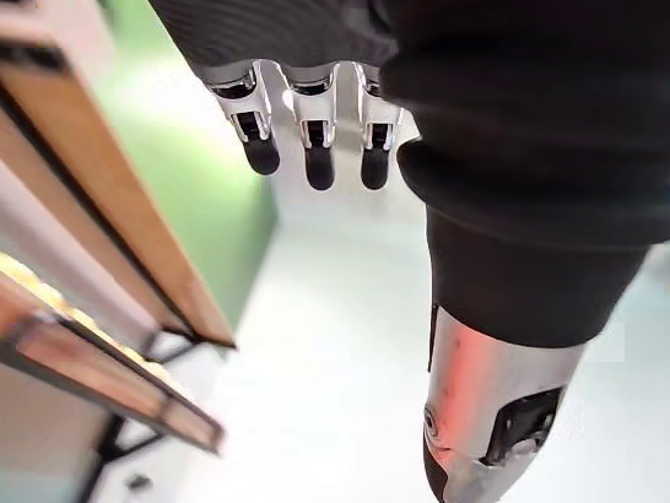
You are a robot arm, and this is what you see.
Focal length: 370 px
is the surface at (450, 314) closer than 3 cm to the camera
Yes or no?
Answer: No
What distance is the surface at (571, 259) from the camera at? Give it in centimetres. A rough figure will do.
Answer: 6 cm
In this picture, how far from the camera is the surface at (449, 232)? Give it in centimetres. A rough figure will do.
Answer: 7 cm
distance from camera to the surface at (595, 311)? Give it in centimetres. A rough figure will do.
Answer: 7 cm
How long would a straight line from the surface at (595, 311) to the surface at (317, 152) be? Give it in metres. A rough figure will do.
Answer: 0.14 m
